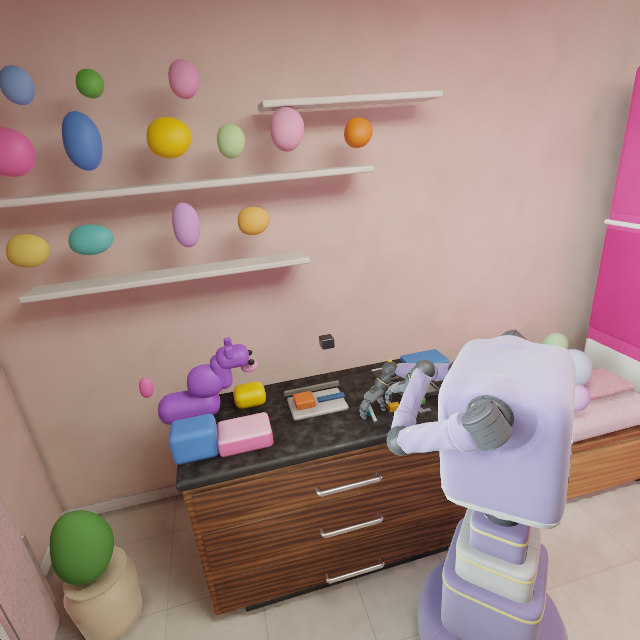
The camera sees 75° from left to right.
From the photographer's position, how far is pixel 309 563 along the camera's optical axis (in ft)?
6.175

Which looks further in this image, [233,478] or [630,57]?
[630,57]

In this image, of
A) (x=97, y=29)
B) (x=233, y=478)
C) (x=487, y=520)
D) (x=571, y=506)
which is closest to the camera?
(x=487, y=520)

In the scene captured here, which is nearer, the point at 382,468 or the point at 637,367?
the point at 382,468

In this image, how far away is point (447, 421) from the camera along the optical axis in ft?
3.840

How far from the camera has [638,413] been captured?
225.6 centimetres

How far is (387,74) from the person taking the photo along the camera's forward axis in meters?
2.089

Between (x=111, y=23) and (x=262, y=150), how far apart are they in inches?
30.91

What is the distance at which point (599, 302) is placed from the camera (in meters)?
2.631

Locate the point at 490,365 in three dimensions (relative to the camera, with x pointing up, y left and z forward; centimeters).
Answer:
(-13.9, -52.1, 126.8)

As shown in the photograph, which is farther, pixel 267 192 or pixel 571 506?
pixel 571 506

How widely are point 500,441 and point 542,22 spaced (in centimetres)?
231.1

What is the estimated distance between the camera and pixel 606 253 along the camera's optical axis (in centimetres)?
252.6

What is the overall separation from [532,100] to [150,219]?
217.9 cm

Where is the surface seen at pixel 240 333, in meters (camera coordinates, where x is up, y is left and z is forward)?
(-0.078, 0.457, 2.380)

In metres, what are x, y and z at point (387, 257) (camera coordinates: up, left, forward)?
(0.368, -0.398, 2.443)

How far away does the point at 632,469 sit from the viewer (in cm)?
236.0

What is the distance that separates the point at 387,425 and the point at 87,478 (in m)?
1.867

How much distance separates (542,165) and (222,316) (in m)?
2.094

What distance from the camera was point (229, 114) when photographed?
197.5 centimetres

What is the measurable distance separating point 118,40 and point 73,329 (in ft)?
4.469

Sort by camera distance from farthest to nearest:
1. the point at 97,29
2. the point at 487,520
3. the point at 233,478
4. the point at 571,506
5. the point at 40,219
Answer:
the point at 571,506 → the point at 40,219 → the point at 97,29 → the point at 233,478 → the point at 487,520

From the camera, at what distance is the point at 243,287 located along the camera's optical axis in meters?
2.289
